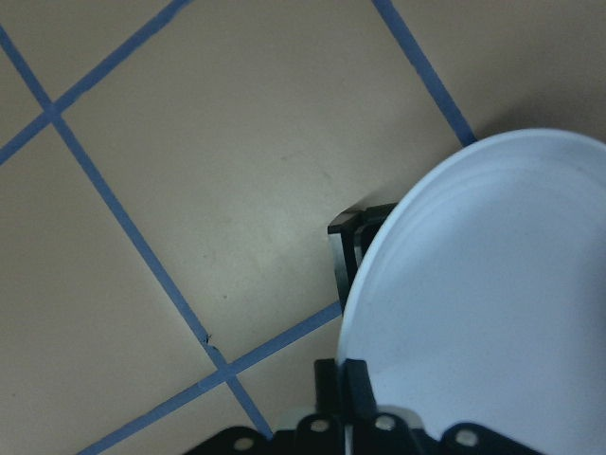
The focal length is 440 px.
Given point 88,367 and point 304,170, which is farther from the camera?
point 88,367

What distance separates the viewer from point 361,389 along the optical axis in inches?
5.30

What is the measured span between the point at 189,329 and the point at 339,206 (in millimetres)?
148

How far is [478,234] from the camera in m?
0.196

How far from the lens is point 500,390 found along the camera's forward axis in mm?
208

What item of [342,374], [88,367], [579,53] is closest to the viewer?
[342,374]

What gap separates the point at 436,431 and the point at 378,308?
0.212 ft

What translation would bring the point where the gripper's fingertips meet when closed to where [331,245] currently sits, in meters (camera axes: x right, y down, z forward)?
(0.001, -0.049, 0.070)

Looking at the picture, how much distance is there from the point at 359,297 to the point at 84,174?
253 mm

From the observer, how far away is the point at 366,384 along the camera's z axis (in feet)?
0.456

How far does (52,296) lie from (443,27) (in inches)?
13.70

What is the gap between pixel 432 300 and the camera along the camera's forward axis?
7.73 inches

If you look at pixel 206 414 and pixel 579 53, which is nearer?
pixel 579 53

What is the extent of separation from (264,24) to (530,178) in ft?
0.647

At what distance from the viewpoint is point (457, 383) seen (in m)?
0.204

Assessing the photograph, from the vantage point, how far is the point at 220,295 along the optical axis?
12.84 inches

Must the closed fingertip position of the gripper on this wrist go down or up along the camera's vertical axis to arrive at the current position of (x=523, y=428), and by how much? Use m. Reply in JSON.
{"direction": "down", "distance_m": 0.037}

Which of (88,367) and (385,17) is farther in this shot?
(88,367)

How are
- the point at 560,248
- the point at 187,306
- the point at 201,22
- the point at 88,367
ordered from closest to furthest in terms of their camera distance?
the point at 560,248 → the point at 201,22 → the point at 187,306 → the point at 88,367

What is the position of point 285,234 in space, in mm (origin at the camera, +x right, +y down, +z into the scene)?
(-14, 4, 311)

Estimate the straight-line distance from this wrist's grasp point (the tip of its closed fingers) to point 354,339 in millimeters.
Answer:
25

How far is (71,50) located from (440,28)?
25.8cm

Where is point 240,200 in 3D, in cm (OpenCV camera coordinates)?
(-4.7, -2.1, 31.3)

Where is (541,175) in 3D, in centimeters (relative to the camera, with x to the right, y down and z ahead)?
(10.3, -2.3, 19.1)

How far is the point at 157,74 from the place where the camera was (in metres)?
0.309

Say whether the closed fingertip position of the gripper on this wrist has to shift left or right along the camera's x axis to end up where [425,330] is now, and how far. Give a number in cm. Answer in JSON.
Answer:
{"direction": "right", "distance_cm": 4.1}

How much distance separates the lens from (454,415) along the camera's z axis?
0.664ft
